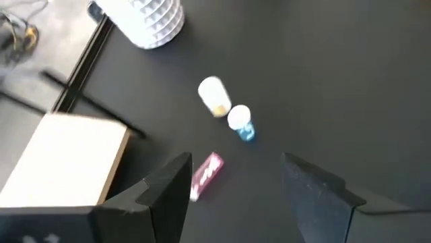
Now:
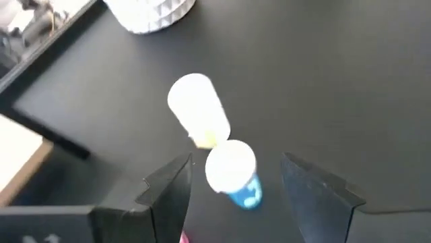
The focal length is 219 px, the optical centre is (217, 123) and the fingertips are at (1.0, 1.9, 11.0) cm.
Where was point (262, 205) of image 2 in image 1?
[257, 140]
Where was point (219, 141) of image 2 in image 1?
[227, 110]
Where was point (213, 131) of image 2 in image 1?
[222, 105]
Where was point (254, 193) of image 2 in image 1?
[252, 132]
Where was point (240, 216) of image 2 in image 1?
[245, 147]
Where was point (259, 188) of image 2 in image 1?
[253, 128]
